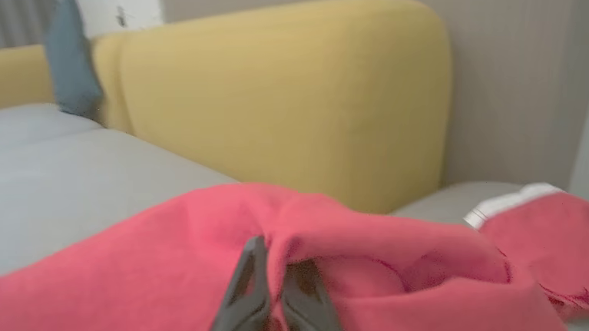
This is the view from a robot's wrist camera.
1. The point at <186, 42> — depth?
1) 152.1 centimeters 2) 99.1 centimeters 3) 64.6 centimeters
2)
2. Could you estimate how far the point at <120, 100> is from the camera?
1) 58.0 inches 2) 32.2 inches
1)
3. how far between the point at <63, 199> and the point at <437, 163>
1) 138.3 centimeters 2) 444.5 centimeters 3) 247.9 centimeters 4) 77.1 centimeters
4)
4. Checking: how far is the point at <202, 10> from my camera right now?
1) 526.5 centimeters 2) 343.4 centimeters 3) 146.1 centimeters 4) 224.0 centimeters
3)
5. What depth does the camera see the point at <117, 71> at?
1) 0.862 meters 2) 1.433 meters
2)
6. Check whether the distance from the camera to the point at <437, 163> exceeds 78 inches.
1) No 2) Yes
1)
